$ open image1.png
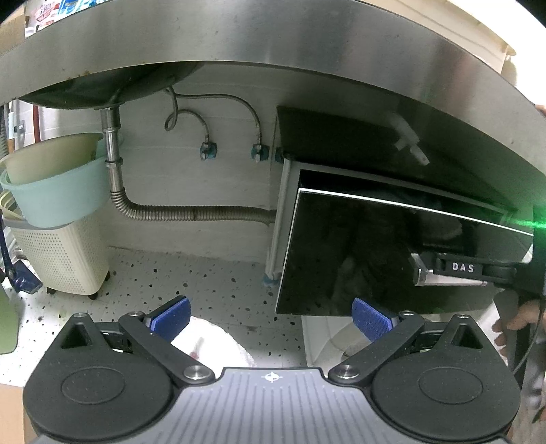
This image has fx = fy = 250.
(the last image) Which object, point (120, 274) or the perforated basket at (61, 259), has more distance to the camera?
Point (120, 274).
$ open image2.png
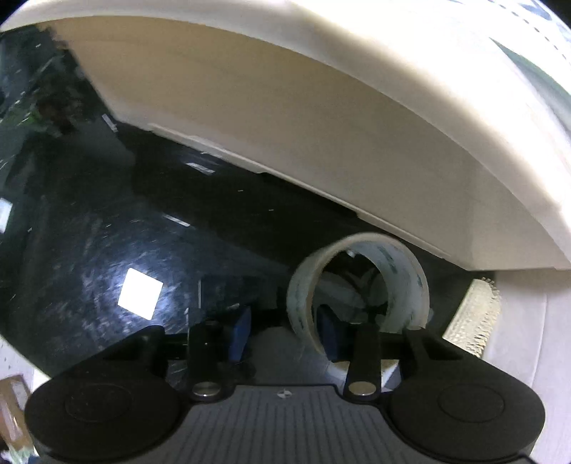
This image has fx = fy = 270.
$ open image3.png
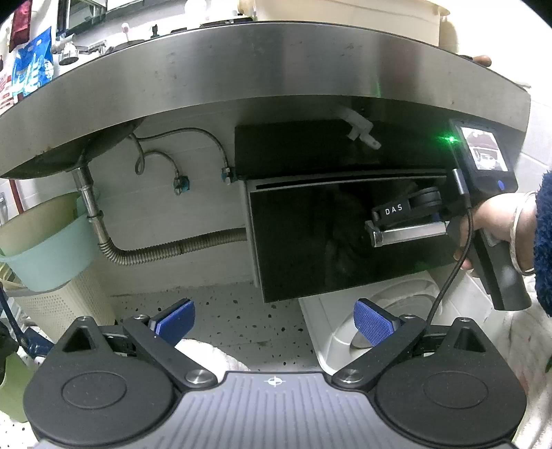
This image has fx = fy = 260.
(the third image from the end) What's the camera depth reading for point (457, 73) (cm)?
14.9 cm.
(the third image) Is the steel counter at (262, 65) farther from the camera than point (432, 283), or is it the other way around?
Point (432, 283).
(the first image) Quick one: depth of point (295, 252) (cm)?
27.2 cm.
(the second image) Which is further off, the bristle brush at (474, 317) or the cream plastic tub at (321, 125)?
The bristle brush.
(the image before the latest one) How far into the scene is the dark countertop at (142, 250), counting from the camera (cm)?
16.8 cm.
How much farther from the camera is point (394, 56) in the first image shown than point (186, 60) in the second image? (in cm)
6.0 cm.
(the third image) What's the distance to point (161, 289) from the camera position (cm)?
97.8 cm.
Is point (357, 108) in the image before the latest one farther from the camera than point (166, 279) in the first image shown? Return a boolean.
False
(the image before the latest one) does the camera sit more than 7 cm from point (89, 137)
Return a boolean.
True
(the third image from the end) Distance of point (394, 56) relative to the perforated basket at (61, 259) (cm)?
85.0 cm.
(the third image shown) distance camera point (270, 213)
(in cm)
33.1 cm.
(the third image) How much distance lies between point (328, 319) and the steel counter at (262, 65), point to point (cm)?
50.5 cm.
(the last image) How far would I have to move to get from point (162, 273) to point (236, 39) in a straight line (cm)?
92.6 cm.
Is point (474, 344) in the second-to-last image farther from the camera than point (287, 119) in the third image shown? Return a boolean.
False
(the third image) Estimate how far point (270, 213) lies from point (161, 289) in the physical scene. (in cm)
83.7 cm.
